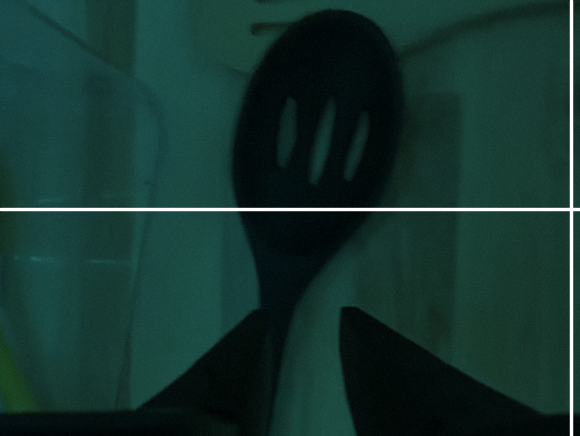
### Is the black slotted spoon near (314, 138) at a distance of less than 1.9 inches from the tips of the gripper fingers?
no

